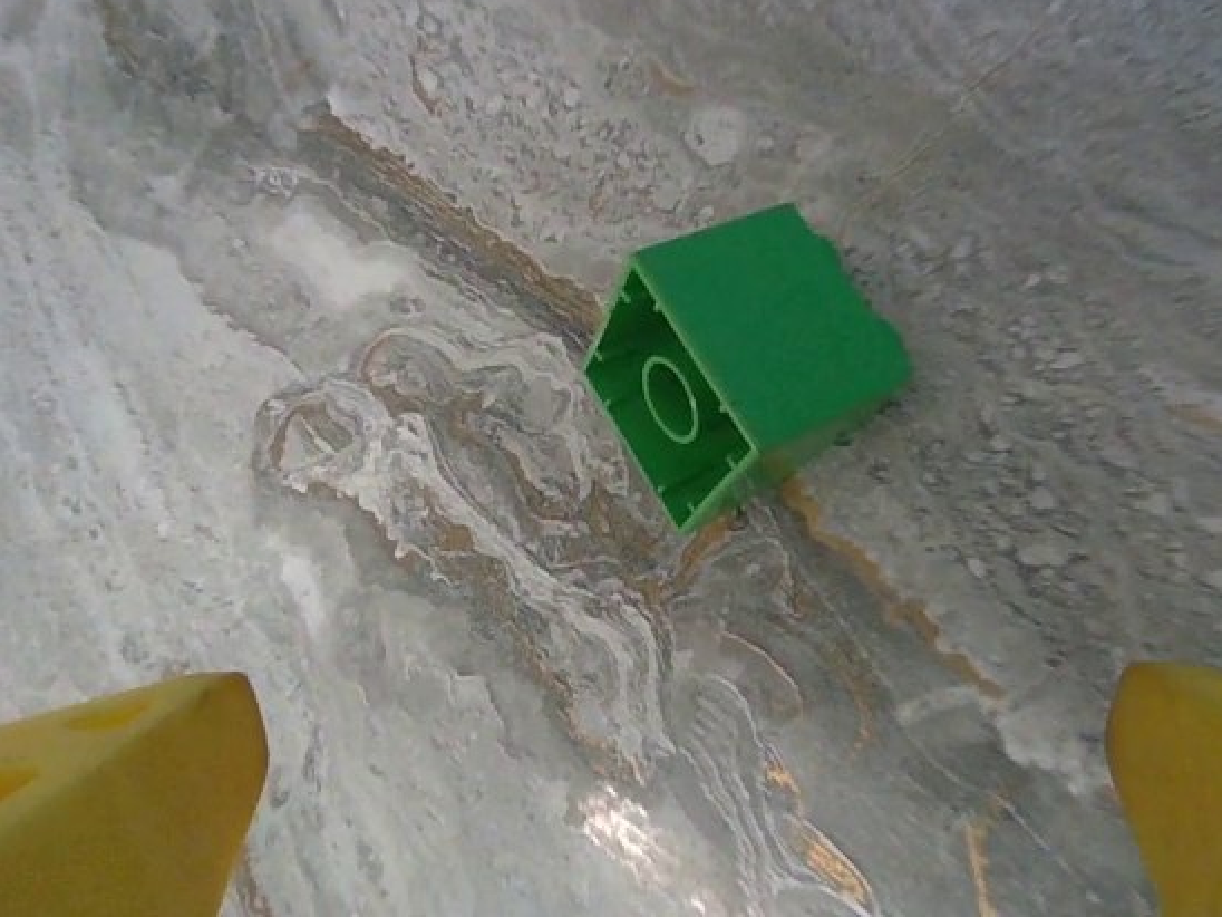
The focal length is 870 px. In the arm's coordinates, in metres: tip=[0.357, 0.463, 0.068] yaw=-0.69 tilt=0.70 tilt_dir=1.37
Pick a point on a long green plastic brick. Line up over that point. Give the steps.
Long green plastic brick: pixel (736, 358)
Spot straight below the gripper: (791, 655)
Offset right in the picture ≈ 0.003 m
Offset up in the picture ≈ 0.040 m
Picture right, in the arm's axes = (cos(yaw), sin(yaw)) = (cos(-0.69), sin(-0.69)) = (0.771, -0.637)
Picture up, in the arm's axes = (-sin(yaw), cos(yaw)) = (0.637, 0.771)
Move = offset right × picture right + offset up × picture up = 0.003 × (0.771, -0.637) + 0.040 × (0.637, 0.771) = (0.028, 0.029) m
New position = tip + move = (0.357, 0.463) + (0.028, 0.029) = (0.385, 0.492) m
Length of the move = √(0.028² + 0.029²) = 0.040 m
Lined up before moving (within 0.02 m)? 0.040 ≥ 0.02, so no
